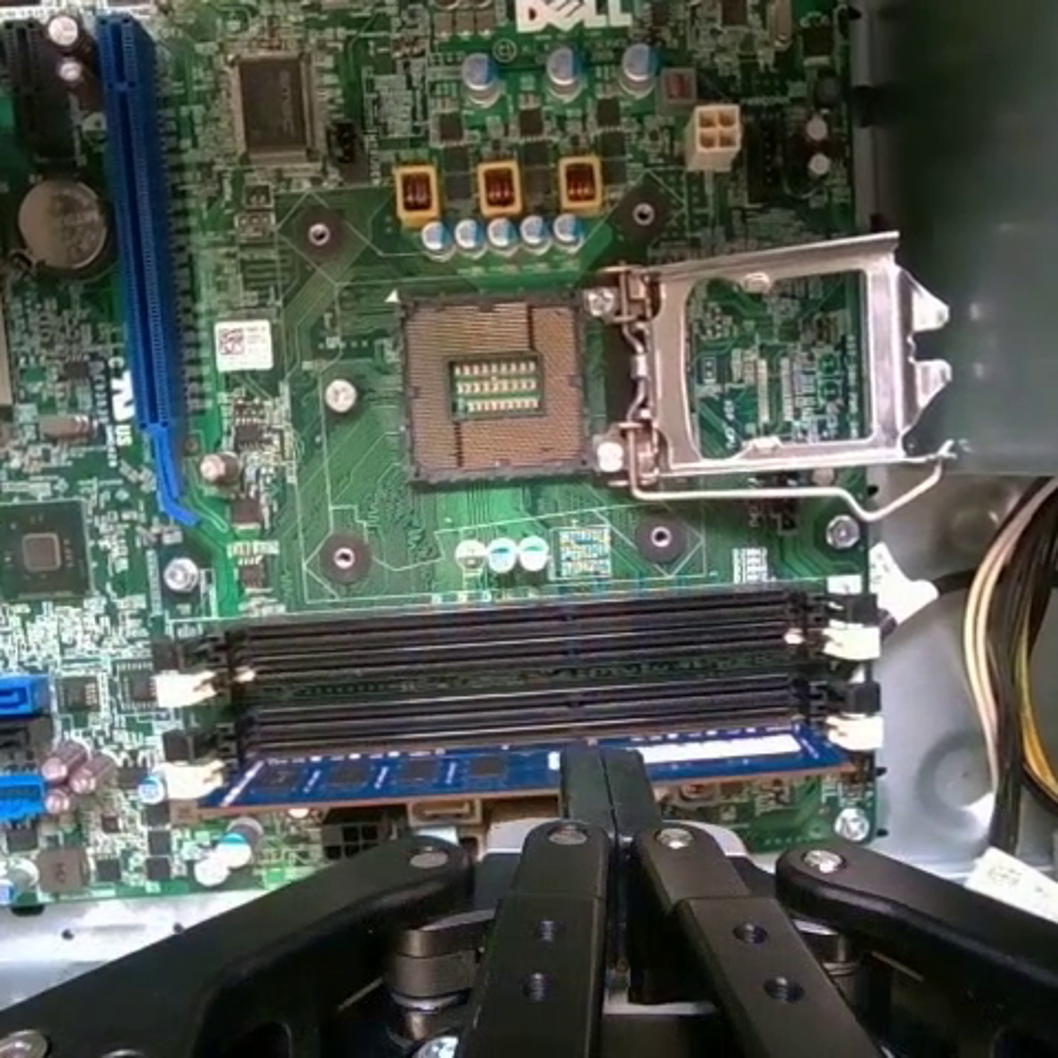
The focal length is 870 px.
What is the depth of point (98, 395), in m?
0.202
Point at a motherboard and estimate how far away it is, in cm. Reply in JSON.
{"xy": [100, 554], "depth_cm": 20.6}
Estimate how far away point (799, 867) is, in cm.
10.9
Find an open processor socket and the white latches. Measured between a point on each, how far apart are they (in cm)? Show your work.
Open processor socket: pixel (497, 386), depth ≈ 20.3 cm
White latches: pixel (851, 730), depth ≈ 19.4 cm
Gap in the image plane ≈ 11.2 cm
Depth gap = 20.3 - 19.4 = 0.9 cm
Total distance = sqrt(gap in the image plane^2 + depth gap^2) = sqrt(11.2^2 + 0.9^2) = 11.2 cm
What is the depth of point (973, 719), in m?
0.223
